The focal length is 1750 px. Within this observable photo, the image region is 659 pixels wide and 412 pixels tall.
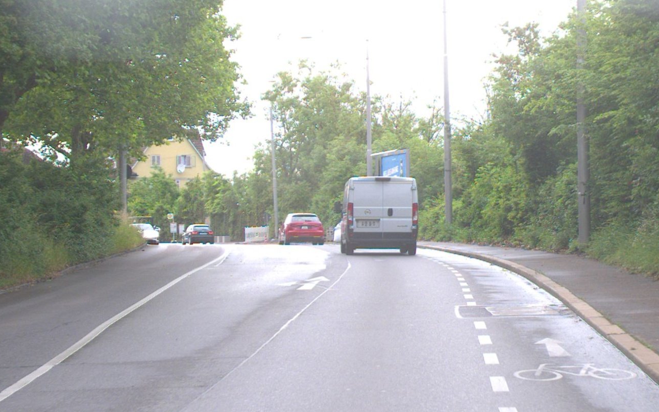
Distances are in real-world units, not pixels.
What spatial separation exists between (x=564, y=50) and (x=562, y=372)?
112 ft

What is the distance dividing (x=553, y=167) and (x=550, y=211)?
4.33ft

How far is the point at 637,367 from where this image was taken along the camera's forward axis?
582 inches

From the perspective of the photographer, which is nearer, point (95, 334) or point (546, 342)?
point (546, 342)

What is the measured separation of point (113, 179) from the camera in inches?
1866

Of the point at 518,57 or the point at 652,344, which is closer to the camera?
the point at 652,344

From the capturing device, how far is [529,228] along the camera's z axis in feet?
181

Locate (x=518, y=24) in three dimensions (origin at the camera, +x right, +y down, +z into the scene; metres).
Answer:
(6.08, -5.80, 56.04)

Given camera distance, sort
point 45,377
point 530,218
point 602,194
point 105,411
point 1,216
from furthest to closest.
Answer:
point 530,218 > point 602,194 > point 1,216 > point 45,377 > point 105,411

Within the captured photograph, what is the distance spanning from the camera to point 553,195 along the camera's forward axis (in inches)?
1979

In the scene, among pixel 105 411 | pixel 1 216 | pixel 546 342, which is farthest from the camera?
pixel 1 216

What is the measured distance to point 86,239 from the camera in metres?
42.2

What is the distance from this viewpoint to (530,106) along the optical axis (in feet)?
170

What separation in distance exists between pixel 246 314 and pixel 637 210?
16403mm

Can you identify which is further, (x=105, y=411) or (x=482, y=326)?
(x=482, y=326)

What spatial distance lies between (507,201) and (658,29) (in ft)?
105

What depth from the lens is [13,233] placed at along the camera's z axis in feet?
108

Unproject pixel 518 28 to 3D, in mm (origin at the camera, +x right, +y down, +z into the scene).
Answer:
(6059, -5647, 56037)

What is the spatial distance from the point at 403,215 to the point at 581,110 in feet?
20.6

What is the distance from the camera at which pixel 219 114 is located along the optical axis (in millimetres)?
57071

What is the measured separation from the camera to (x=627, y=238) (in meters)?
35.1

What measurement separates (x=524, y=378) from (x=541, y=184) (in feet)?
124

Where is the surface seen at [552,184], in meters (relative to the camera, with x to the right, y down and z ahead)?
(6.55, -0.63, 51.18)
